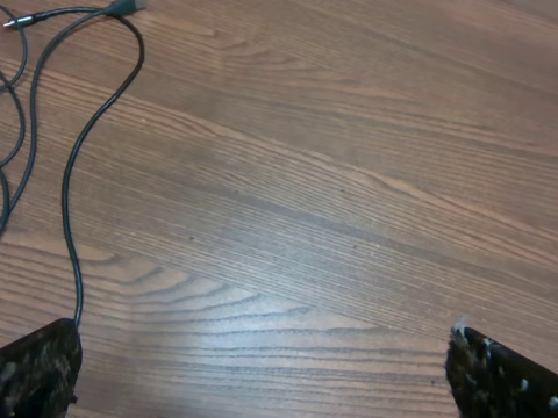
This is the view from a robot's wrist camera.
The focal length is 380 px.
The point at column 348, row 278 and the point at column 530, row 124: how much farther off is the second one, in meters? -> Approx. 0.137 metres
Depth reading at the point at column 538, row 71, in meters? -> Approx. 0.556 metres
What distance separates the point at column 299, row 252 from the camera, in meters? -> Approx. 0.372 metres
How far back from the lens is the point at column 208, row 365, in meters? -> Approx. 0.318 metres
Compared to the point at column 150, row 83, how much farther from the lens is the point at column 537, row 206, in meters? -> Approx. 0.066 metres
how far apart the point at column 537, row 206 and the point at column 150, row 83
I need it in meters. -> Approx. 0.476 metres
